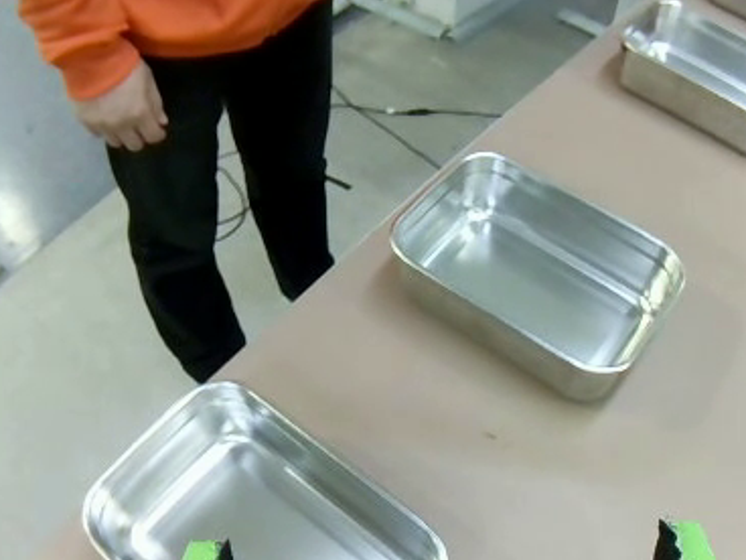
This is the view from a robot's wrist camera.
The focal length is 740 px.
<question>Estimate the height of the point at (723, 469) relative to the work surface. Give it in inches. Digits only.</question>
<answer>0.0</answer>
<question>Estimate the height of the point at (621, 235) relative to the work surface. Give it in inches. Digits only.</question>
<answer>1.7</answer>
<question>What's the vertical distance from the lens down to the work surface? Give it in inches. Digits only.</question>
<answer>16.7</answer>
